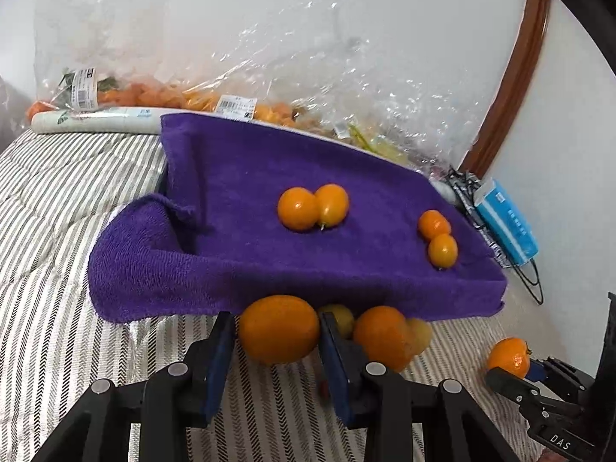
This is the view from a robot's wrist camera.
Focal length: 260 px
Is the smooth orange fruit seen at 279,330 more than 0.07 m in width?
No
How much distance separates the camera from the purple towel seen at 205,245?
0.168 m
